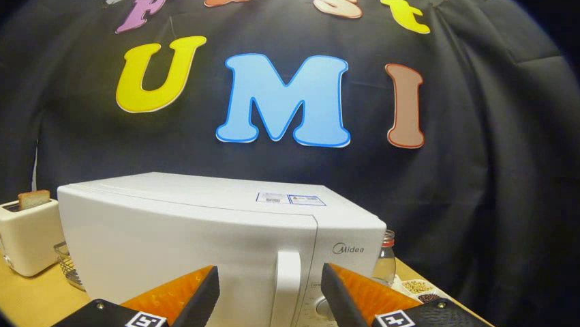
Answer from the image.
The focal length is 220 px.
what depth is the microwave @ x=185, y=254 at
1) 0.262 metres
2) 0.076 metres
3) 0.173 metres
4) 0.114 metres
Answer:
3
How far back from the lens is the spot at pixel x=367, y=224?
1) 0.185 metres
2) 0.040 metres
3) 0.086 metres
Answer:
1
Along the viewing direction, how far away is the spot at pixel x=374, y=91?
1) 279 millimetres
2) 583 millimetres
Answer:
2
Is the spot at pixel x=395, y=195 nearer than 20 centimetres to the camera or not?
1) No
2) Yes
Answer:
1
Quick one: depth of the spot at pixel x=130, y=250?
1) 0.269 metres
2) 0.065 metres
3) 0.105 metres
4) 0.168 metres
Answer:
4
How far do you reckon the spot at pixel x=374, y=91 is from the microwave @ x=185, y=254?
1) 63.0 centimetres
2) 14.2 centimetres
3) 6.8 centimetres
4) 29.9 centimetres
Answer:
1
